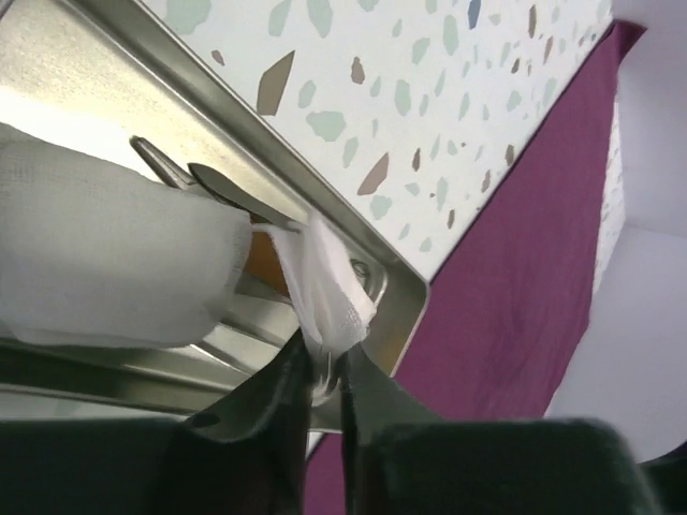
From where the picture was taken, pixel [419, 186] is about 24.2 cm away.
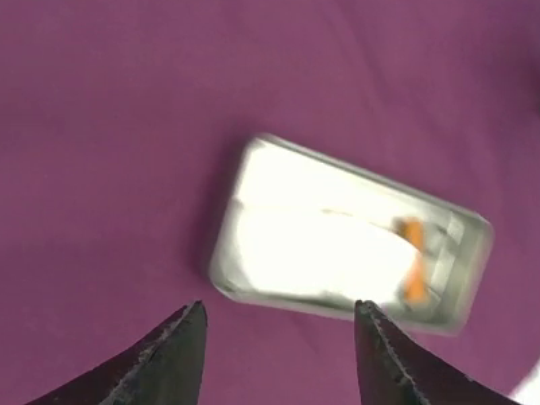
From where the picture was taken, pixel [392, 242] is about 35.5 cm away.
